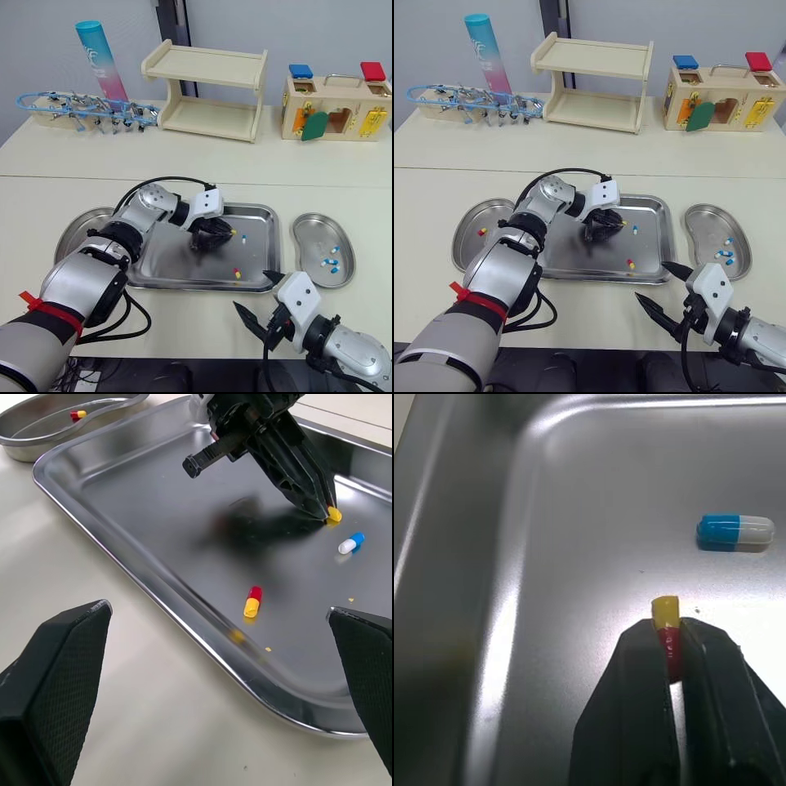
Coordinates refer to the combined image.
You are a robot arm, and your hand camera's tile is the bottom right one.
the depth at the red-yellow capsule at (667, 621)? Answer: I'd estimate 9 centimeters.
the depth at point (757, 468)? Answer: I'd estimate 12 centimeters.
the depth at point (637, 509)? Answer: I'd estimate 12 centimeters.
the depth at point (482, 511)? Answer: I'd estimate 12 centimeters.
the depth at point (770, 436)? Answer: I'd estimate 12 centimeters.
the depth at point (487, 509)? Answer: I'd estimate 12 centimeters.
